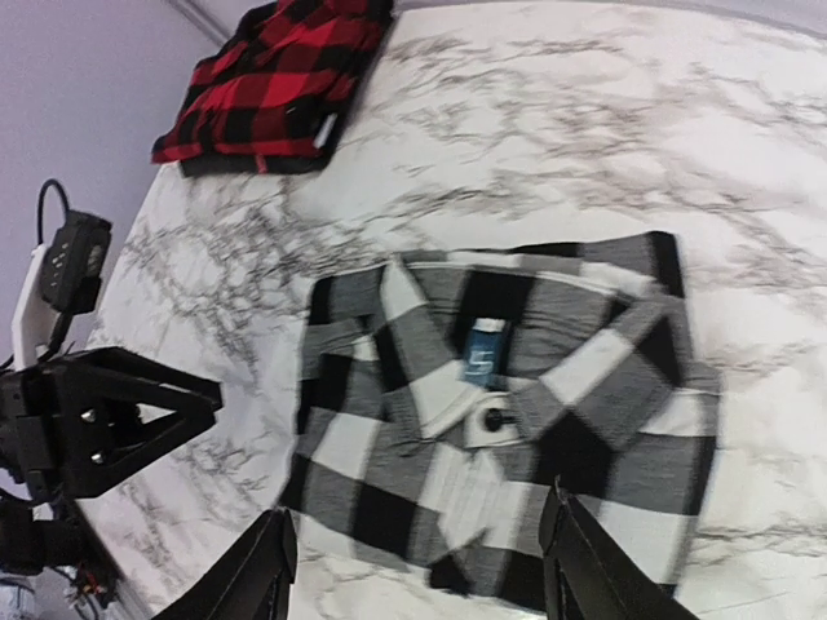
> Considering only the image, should the round black button be slid left or right to align with the gripper?
[A] left [B] right
A
> Is the gripper situated to the left of the small blue label?
[A] Yes [B] No
A
> Camera directions only: what left/right, up/down and forward/back move takes the round black button at <492, 420> to the black-and-white buffalo-check flannel shirt at <427, 470>?
[A] right 3.2 cm; up 2.8 cm; forward 0.5 cm [B] right 3.2 cm; down 2.8 cm; forward 0.5 cm [C] left 3.2 cm; down 2.8 cm; forward 0.5 cm [D] left 3.2 cm; up 2.8 cm; forward 0.5 cm
C
> If the small blue label were slid to the black-and-white buffalo-check flannel shirt at <427, 470>, which way would it move in the image, down or up?
[A] down [B] up
A
> Would 7 cm of travel straight ahead put the fingertips short of the small blue label?
[A] Yes [B] No
A
